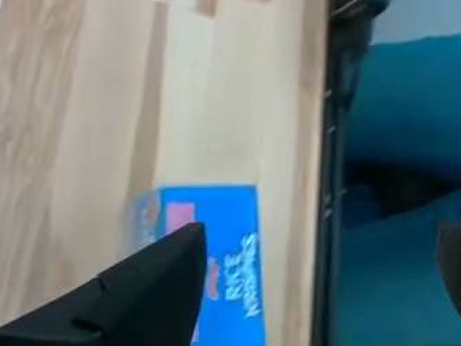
How far should I advance the hand so its fingertips are level with the blue box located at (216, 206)? The blue box: 72 millimeters.
The gripper must shift which way to line up with the blue box, left or right? Left, as far as I can tell.
